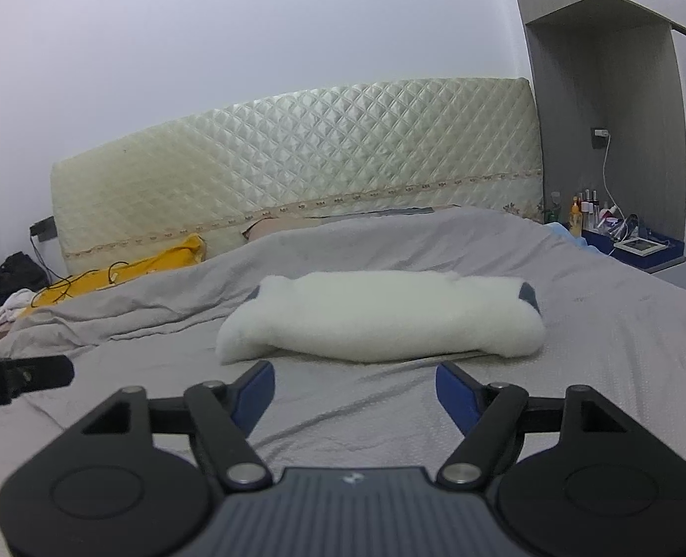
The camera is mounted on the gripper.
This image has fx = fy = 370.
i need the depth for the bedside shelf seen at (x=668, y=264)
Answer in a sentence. It's about 77.6 cm away.
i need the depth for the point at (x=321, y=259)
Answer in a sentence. It's about 76.2 cm away.
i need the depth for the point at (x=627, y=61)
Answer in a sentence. It's about 85.9 cm away.
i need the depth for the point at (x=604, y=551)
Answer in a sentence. It's about 3.1 cm away.
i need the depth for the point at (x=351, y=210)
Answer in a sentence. It's about 101.8 cm away.
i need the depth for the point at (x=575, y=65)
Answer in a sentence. It's about 94.4 cm away.
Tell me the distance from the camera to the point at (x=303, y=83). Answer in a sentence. I'd say 97.5 cm.
